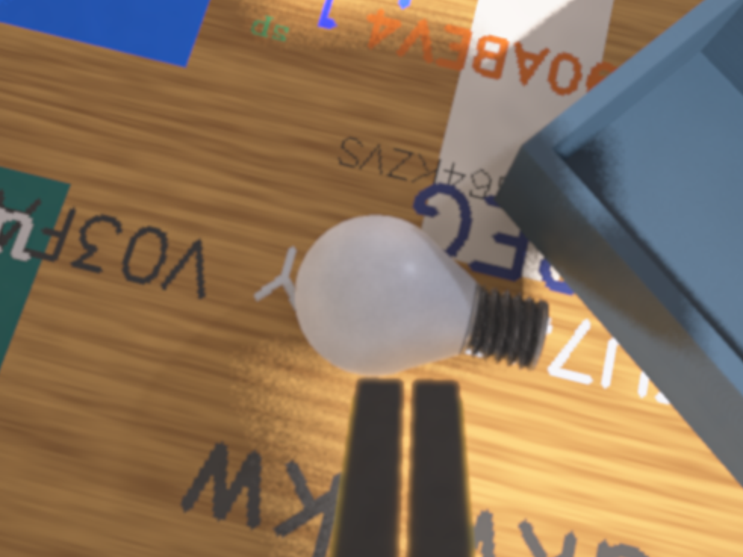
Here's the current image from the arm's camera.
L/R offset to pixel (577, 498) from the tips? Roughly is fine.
Right: 0.03 m
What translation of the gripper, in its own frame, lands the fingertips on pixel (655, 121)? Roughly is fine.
Right: 0.05 m, up: 0.02 m, forward: 0.08 m
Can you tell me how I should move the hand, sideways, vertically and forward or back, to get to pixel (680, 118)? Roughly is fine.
Right: 0.06 m, up: 0.02 m, forward: 0.08 m
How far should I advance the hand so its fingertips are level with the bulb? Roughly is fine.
About 0.03 m
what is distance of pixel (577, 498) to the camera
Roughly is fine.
About 0.15 m
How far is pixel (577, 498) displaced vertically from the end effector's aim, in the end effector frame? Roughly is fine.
Down: 0.05 m
